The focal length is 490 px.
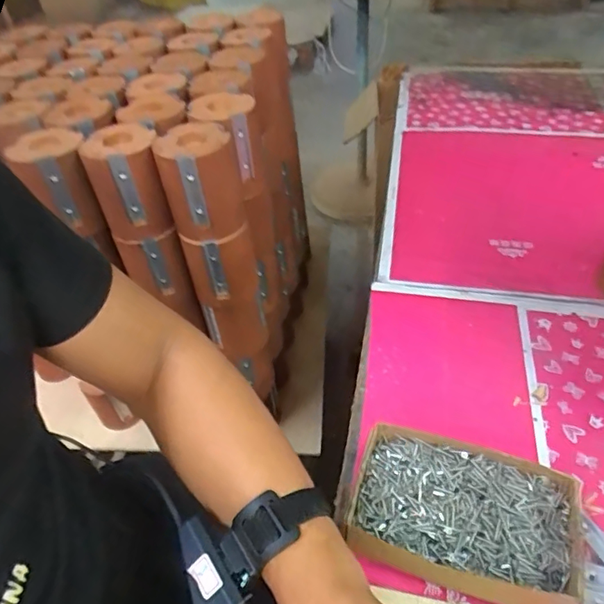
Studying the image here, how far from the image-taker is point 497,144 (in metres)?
0.880

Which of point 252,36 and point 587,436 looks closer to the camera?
point 587,436

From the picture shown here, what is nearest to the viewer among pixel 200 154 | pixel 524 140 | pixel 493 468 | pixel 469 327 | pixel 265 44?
pixel 493 468

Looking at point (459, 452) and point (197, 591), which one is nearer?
point (197, 591)

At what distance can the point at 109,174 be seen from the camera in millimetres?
493

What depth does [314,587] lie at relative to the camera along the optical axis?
293 millimetres

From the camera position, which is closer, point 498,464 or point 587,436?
point 498,464

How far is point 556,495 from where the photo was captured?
403 mm

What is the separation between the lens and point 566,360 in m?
0.544

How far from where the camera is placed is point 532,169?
0.873 m

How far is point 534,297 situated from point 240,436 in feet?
1.435

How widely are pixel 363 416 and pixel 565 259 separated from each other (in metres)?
0.365

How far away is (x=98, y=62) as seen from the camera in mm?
695

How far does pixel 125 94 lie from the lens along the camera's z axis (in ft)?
1.960

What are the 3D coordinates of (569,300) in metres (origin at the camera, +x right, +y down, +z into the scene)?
(0.333, -0.002, 0.607)

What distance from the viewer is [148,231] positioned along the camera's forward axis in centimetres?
53.1

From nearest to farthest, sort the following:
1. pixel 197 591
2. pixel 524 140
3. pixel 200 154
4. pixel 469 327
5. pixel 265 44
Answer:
pixel 197 591 < pixel 200 154 < pixel 469 327 < pixel 265 44 < pixel 524 140

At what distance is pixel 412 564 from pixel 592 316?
1.273 ft

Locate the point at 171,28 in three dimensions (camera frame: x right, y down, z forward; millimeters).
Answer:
(-200, -420, 750)

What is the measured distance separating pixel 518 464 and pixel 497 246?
354 millimetres

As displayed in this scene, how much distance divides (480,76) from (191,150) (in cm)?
80.6

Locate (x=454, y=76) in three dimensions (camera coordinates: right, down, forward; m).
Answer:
(0.316, -0.467, 1.012)

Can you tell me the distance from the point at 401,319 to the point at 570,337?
0.193m
